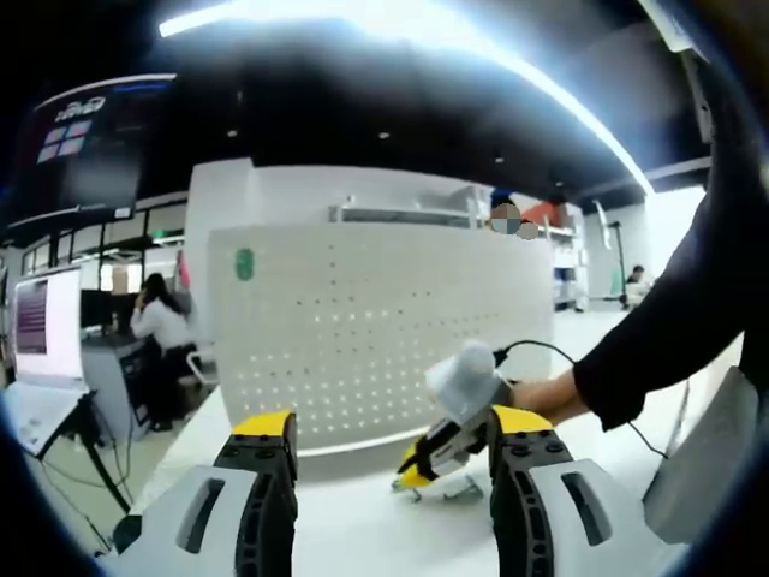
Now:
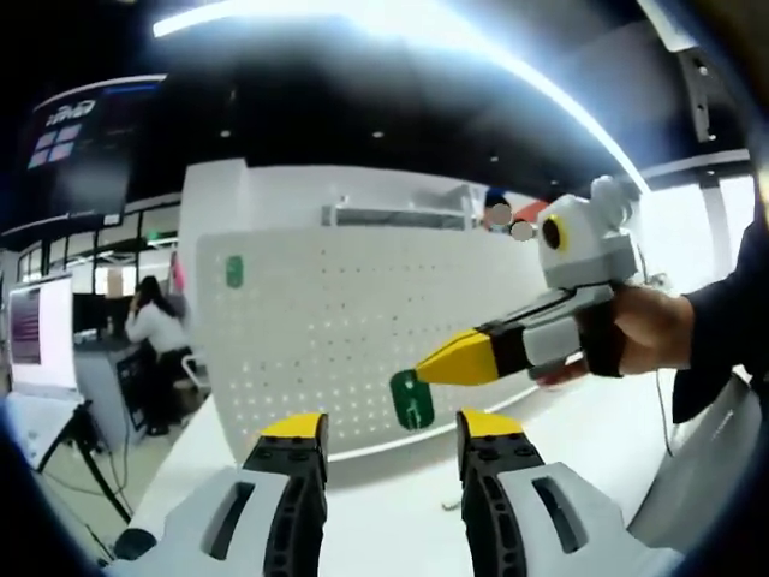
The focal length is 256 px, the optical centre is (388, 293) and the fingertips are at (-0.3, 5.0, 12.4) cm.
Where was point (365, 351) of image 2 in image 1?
[371, 344]
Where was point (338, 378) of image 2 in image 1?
[344, 369]
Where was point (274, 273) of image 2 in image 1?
[283, 267]
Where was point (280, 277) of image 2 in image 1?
[289, 270]
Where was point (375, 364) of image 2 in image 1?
[381, 357]
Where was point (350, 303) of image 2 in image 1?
[357, 297]
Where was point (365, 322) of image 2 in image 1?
[372, 316]
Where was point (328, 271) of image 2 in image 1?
[336, 265]
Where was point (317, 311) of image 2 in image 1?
[325, 305]
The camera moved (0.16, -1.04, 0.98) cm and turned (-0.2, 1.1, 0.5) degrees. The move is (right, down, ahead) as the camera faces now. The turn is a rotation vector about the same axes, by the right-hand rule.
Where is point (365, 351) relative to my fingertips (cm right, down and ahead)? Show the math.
In image 1: (371, 344)
Lens distortion: small
Without the rotation = (371, 344) rotated by (0.2, -1.1, -0.5) degrees = (367, 343)
Disparity in y = 343 - 351 = -8 px, too small to triangulate
Depth by eye ≈ 37.6 cm
Right of the camera ≈ -3.4 cm
Down from the camera ≈ 8.7 cm
Offset = (right, down, depth) - fingertips = (-3.4, 8.7, 37.6) - (-0.3, 5.0, 12.4) = (-3.1, 3.7, 25.2) cm
If I closed now, would that point be between the fingertips? no
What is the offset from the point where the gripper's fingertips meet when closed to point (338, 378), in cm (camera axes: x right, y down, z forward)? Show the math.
In image 1: (344, 369)
Lens distortion: small
Without the rotation = (344, 369) rotated by (0.2, -1.1, -0.5) degrees = (340, 369)
Disparity in y = 369 - 378 = -9 px, too small to triangulate
Depth by eye ≈ 36.0 cm
Right of the camera ≈ -7.5 cm
Down from the camera ≈ 12.5 cm
Offset = (right, down, depth) - fingertips = (-7.5, 12.5, 36.0) - (-0.3, 5.0, 12.4) = (-7.2, 7.5, 23.6) cm
If I closed now, would that point be between the fingertips? no
